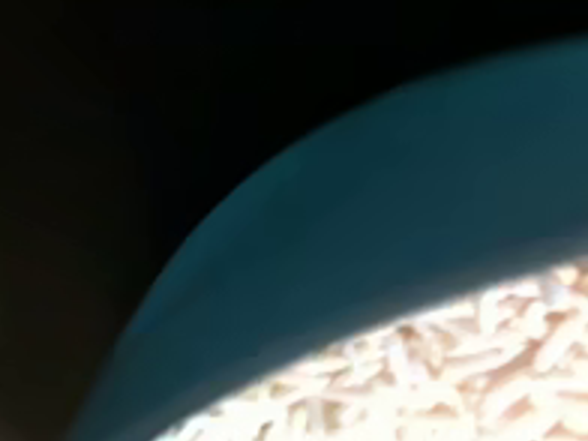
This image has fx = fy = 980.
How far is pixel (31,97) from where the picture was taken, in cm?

~9.2 cm

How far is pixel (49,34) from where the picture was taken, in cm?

~8.9 cm

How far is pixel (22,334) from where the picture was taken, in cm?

~10.8 cm

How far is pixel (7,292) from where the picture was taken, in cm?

~10.4 cm

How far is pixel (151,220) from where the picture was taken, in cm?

~10.0 cm

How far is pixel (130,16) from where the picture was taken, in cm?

~8.8 cm

